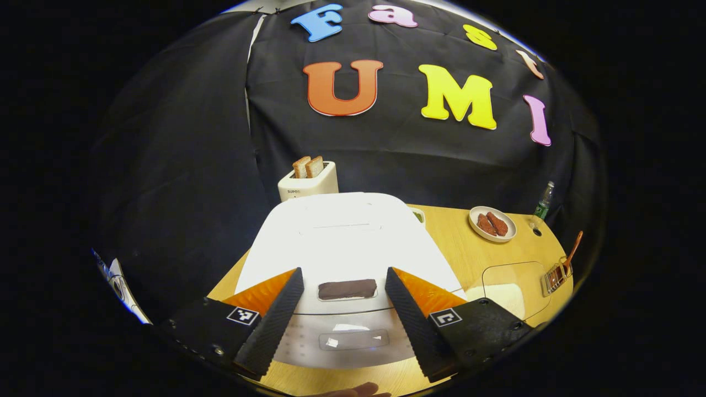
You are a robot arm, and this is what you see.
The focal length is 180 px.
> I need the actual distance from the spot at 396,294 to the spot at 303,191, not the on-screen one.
338 millimeters.
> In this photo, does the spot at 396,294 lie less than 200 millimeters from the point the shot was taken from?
Yes.
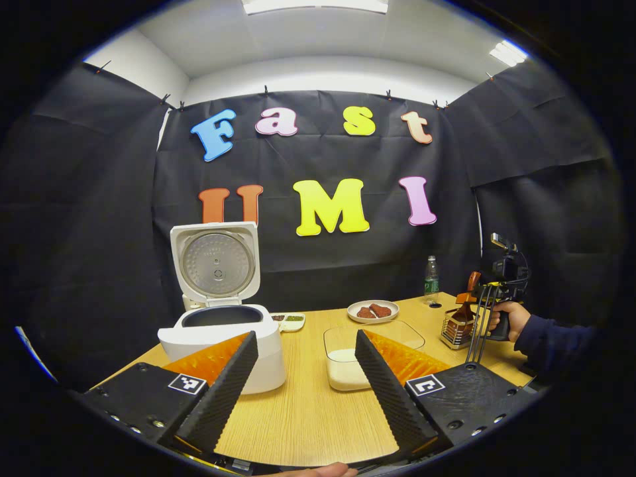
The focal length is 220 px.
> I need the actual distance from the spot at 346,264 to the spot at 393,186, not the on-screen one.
481 millimeters.
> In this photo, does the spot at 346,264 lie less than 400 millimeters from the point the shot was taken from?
No.
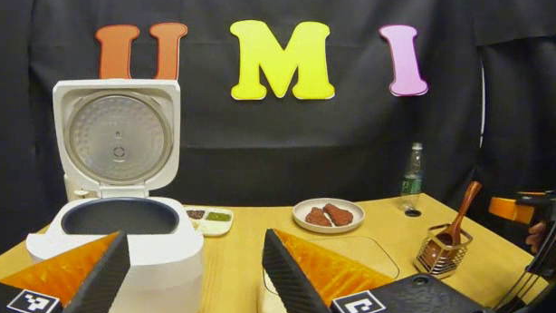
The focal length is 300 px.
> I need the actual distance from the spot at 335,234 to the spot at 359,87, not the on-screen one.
539 millimeters.
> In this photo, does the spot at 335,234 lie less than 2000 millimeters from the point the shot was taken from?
Yes.
